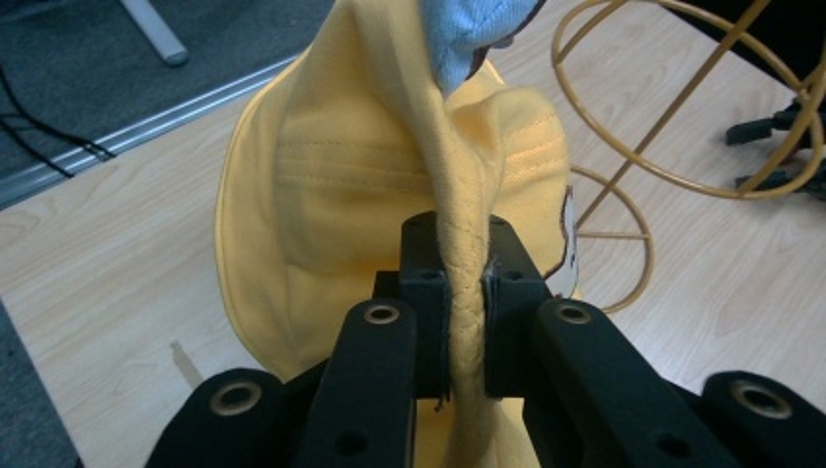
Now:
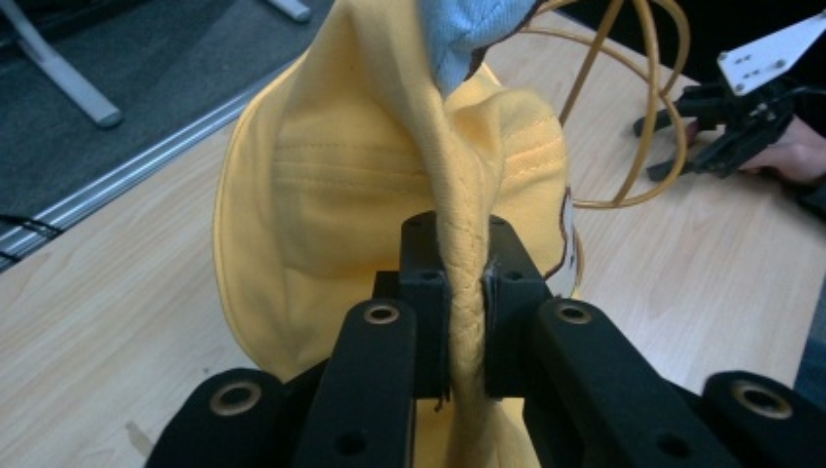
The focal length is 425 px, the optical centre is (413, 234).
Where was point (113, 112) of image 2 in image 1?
[181, 51]
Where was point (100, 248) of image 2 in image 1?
[166, 168]
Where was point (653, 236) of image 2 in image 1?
[731, 251]
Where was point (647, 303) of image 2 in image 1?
[716, 319]
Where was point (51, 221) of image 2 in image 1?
[109, 147]
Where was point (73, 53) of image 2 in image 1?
out of view
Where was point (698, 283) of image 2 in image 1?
[775, 309]
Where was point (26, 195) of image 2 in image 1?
[90, 120]
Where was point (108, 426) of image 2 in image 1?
[154, 341]
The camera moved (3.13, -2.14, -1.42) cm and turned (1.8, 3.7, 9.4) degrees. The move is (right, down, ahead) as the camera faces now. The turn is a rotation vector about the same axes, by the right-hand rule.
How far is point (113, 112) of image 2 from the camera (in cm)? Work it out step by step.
Same point in image 1: (181, 51)
Lens distortion: small
Corrected for the turn = (181, 51) rotated by (-1.8, -3.7, -9.4) degrees = (120, 103)
Shift in y = 103 - 112 = -9 px, too small to triangulate
Estimated depth ≈ 123.4 cm
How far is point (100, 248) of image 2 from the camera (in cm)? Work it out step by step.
Same point in image 1: (166, 168)
Lens distortion: small
Corrected for the turn = (166, 168) rotated by (-1.8, -3.7, -9.4) degrees = (122, 224)
Shift in y = 224 - 248 = -24 px
Pixels from centre = 224 - 234 = -10 px
Depth = (focal length * move down - pixels from centre * move ahead) / shift = (425 * (-2.14) - (-10) * (-1.42)) / (-24) = (-909.5 - 14.2) / (-24) = -923.7 / (-24) = 38.5 cm
